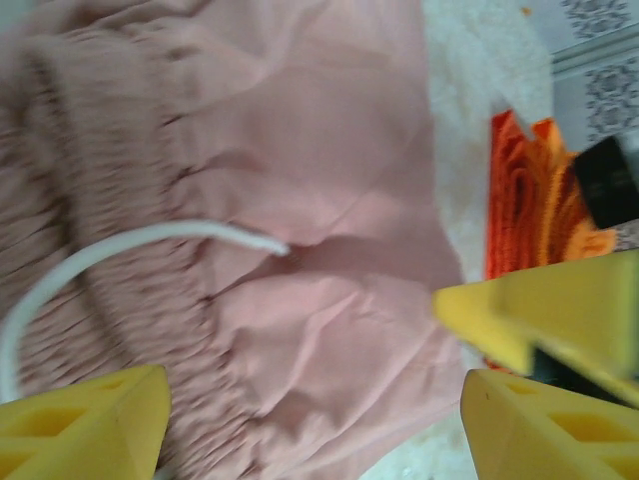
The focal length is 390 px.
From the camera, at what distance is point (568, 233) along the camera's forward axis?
421 millimetres

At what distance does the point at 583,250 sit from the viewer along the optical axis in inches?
16.84

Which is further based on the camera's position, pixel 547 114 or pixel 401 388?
pixel 547 114

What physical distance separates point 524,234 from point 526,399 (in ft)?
1.366

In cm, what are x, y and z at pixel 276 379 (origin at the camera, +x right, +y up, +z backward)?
(-1.6, -5.7, -16.6)

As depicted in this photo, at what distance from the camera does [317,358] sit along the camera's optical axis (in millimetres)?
186

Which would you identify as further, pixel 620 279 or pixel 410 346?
pixel 410 346

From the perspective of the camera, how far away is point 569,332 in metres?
0.117

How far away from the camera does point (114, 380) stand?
0.082m

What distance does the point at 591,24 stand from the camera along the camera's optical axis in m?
0.628

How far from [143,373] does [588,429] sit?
0.291 feet

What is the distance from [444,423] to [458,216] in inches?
7.55

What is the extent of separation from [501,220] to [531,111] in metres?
0.237

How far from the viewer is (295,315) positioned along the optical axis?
17.8cm

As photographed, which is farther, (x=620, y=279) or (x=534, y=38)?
(x=534, y=38)

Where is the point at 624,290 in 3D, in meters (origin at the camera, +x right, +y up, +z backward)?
(0.087, -0.013, -0.108)

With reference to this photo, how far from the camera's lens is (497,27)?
49.1 centimetres
